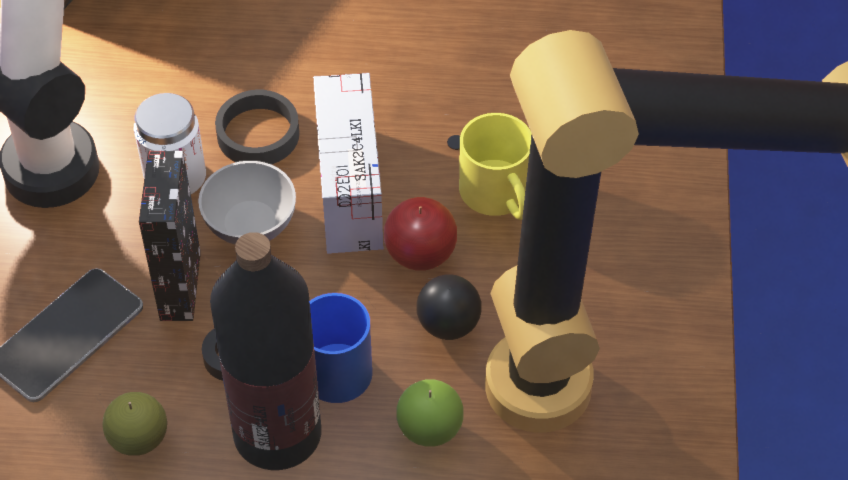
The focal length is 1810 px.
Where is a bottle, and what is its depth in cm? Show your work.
Position in the image: (267, 356)
Edges: (219, 356), (313, 345)
Size in the image = sqrt((313 - 219)**2 + (356 - 345)**2) = 95 px
Real size ~ 8.6 cm
Depth = focal length * real size / size in the image = 1810 * 8.6 / 95 = 163.9 cm
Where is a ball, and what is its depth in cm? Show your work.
Position in the image: (449, 307)
Edges: (426, 284), (471, 330)
Size in the image = sqrt((471 - 426)**2 + (330 - 284)**2) = 64 px
Real size ~ 6.5 cm
Depth = focal length * real size / size in the image = 1810 * 6.5 / 64 = 183.8 cm
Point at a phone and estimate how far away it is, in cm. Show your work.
Position in the image: (66, 334)
Edges: (8, 384), (121, 284)
Size in the image = sqrt((121 - 8)**2 + (384 - 284)**2) = 151 px
Real size ~ 15.8 cm
Depth = focal length * real size / size in the image = 1810 * 15.8 / 151 = 189.4 cm
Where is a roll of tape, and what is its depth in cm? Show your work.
Position in the image: (252, 103)
Edges: (216, 127), (298, 127)
Size in the image = 298 - 216 = 82 px
Real size ~ 9.1 cm
Depth = focal length * real size / size in the image = 1810 * 9.1 / 82 = 200.9 cm
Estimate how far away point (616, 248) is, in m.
1.93
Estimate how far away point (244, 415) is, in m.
1.70
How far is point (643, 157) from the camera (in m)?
2.00
